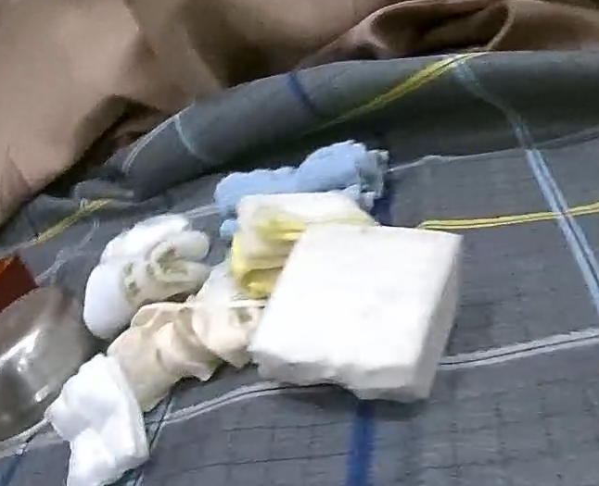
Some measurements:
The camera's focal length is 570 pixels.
**Question:** Please identify which of pixel 380,96 and pixel 251,243 is nearest the camera.
**Answer:** pixel 251,243

**Question:** Please identify which of pixel 513,165 and pixel 175,434 is nearest the camera.
**Answer:** pixel 175,434

**Question:** Please identify which of pixel 457,194 and pixel 369,139 is nearest the camera.
**Answer:** pixel 457,194

**Question:** Work out how far pixel 487,223 is from the camera's viewpoint. Give it in mm. No need to be exact. Digits only.
**Answer:** 303

**Question:** What distance is there between pixel 380,96 and pixel 251,243, in mm? No need to be exact. Digits only.
**Answer:** 176

